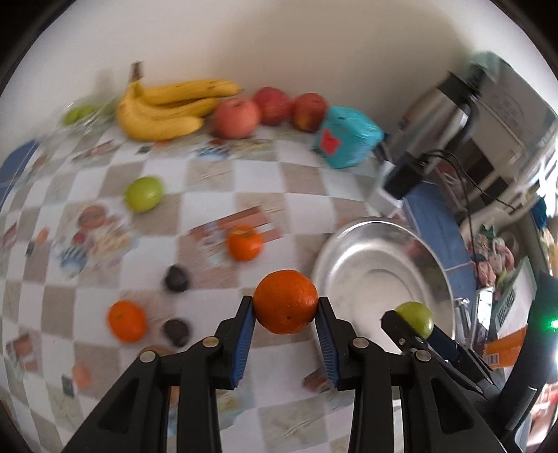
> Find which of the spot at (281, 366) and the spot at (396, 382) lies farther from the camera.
spot at (281, 366)
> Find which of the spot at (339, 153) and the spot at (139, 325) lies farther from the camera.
spot at (339, 153)
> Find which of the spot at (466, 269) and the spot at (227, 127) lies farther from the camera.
spot at (466, 269)
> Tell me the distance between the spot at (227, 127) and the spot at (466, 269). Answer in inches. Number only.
20.8
